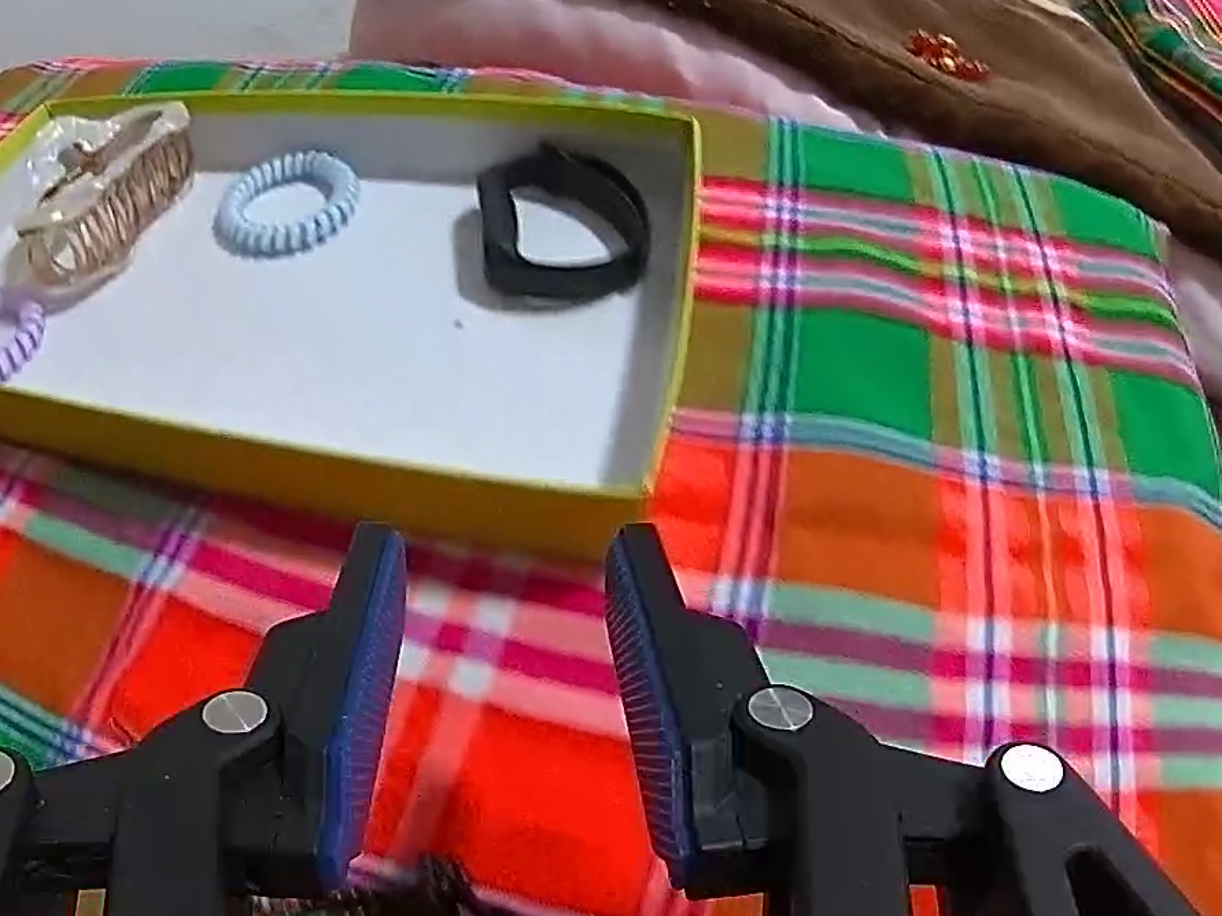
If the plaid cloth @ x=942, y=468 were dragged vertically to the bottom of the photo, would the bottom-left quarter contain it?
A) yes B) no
B) no
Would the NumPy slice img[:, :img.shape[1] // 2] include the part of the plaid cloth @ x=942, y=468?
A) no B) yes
A) no
